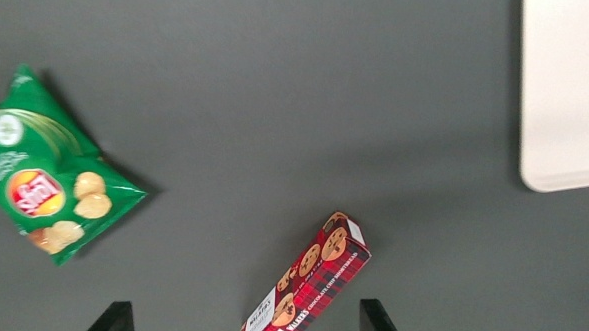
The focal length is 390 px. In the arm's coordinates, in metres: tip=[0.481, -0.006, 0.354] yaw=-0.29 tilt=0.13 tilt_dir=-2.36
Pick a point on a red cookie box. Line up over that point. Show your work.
Red cookie box: at (304, 295)
Going straight down, the gripper lands at: (277, 143)
Offset right in the picture: about 0.035 m
Offset up in the picture: about -0.165 m
Picture right, in the arm's axes = (cos(yaw), sin(yaw)) = (cos(-0.29), sin(-0.29)) = (0.958, -0.286)
Picture up, in the arm's axes = (-sin(yaw), cos(yaw)) = (0.286, 0.958)
Move = offset right * picture right + offset up * picture up = 0.035 * (0.958, -0.286) + (-0.165) * (0.286, 0.958) = (-0.014, -0.168) m
Target = tip + move = (0.481, -0.006) + (-0.014, -0.168) = (0.467, -0.174) m
Distance to move = sqrt((-0.014)^2 + (-0.168)^2) = 0.169 m
Lined up already (within 0.02 m)? 0.169 >= 0.02, so no
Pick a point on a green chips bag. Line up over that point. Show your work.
Green chips bag: at (34, 183)
Going straight down, the gripper lands at: (277, 143)
Offset right in the picture: about -0.277 m
Offset up in the picture: about -0.033 m
Picture right, in the arm's axes = (cos(yaw), sin(yaw)) = (cos(-0.29), sin(-0.29)) = (0.958, -0.286)
Picture up, in the arm's axes = (-sin(yaw), cos(yaw)) = (0.286, 0.958)
Move = offset right * picture right + offset up * picture up = -0.277 * (0.958, -0.286) + (-0.033) * (0.286, 0.958) = (-0.275, 0.048) m
Target = tip + move = (0.481, -0.006) + (-0.275, 0.048) = (0.206, 0.042) m
Distance to move = sqrt((-0.275)^2 + 0.048^2) = 0.279 m
Lined up already (within 0.02 m)? 0.279 >= 0.02, so no
